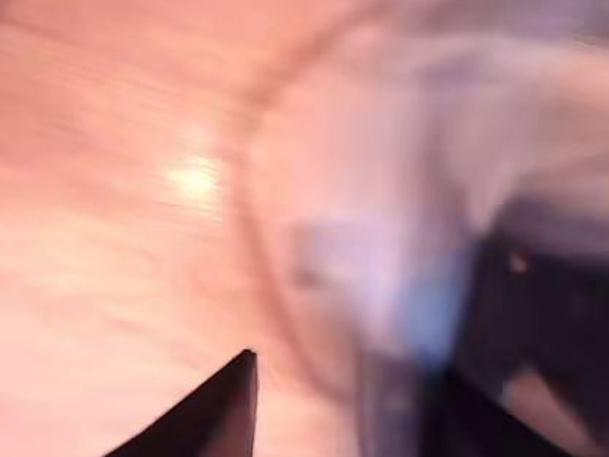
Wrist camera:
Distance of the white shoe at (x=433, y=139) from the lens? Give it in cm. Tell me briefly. 17.5 cm or so.
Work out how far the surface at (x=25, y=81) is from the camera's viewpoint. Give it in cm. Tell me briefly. Looks like 19.3 cm.
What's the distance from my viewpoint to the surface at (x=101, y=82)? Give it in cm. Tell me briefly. That's 18.9 cm.
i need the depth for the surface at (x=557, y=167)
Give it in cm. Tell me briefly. The depth is 17.0 cm.
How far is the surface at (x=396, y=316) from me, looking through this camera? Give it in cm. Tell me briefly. Looks like 18.7 cm.
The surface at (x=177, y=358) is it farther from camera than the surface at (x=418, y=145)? yes
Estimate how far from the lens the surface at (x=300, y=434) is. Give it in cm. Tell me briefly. Estimated at 20.1 cm.
